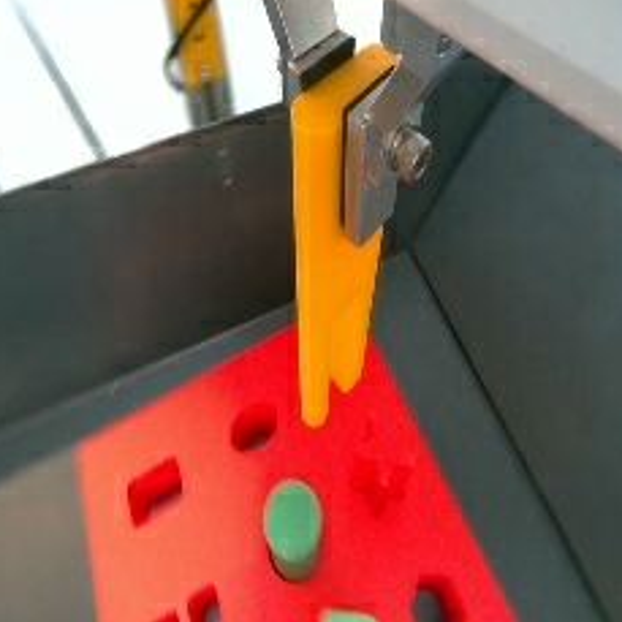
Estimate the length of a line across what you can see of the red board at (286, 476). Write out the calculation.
Real span ~ 25.7 cm
Endpoints: (80, 476), (441, 476)
Apparent span = 441 - 80 = 361 px
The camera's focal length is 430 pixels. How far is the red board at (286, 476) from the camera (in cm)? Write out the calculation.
Depth = focal length * real span / apparent span = 430 * 25.7 / 361 = 30.6 cm
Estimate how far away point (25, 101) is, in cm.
36.2
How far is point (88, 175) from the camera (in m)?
0.299
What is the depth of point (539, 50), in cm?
6.6
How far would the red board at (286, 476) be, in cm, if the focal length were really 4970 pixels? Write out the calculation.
Depth = focal length * real span / apparent span = 4970 * 25.7 / 361 = 353.8 cm
